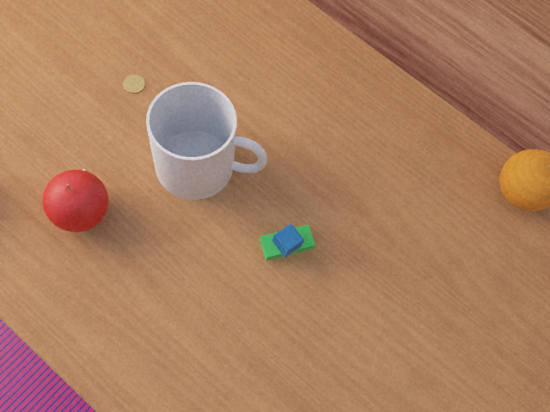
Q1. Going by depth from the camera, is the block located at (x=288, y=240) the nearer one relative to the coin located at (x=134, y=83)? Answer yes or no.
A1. yes

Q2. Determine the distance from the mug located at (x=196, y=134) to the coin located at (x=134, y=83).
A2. Somewhere around 10.1 centimetres.

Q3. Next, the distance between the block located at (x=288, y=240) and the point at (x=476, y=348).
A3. About 23.1 centimetres.

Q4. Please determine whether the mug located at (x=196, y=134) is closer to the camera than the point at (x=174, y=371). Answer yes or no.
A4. no

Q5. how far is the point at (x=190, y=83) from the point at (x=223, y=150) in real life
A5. Around 8.1 centimetres.

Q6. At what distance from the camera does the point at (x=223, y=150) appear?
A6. It's 57.0 centimetres away.

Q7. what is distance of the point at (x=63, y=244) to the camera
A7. Roughly 61.4 centimetres from the viewpoint.

